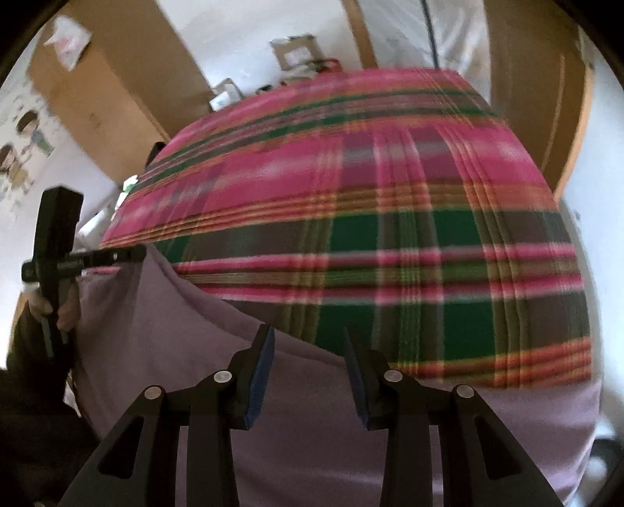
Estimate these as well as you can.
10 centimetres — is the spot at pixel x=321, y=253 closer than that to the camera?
no
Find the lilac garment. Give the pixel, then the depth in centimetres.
x=312, y=429, 11.5 centimetres
